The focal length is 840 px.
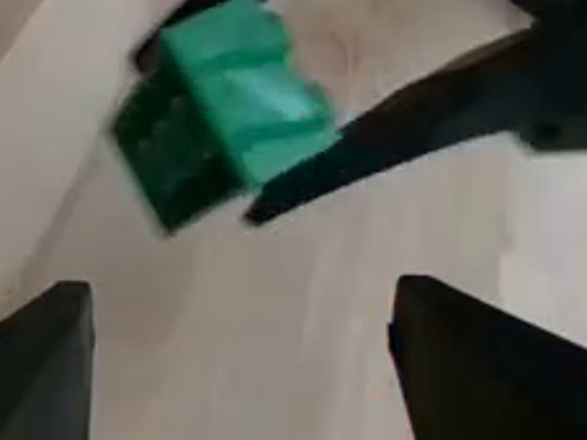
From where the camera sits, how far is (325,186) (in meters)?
0.17

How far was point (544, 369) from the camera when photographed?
8.4cm

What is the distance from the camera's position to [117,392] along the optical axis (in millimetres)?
248

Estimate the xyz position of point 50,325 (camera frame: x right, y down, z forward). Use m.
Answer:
(-0.026, 0.011, 0.086)

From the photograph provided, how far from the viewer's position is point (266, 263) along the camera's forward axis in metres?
0.31

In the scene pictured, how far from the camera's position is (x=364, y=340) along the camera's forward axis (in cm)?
32.3

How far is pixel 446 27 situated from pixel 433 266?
166mm

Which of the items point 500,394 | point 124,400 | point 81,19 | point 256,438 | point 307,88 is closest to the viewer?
point 500,394

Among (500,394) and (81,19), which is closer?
(500,394)

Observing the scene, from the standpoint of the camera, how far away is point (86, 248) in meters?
0.26

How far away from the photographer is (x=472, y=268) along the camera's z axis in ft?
1.26

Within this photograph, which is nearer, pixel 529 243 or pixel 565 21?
pixel 565 21

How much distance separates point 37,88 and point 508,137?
0.876 feet

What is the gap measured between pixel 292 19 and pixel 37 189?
0.563ft

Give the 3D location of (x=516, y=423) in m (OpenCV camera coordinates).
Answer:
(0.020, 0.019, 0.082)

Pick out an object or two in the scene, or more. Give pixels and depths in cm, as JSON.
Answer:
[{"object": "green block", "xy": [220, 109], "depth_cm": 15.2}]

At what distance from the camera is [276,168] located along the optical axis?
0.512ft

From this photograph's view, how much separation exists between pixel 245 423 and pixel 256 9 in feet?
0.51
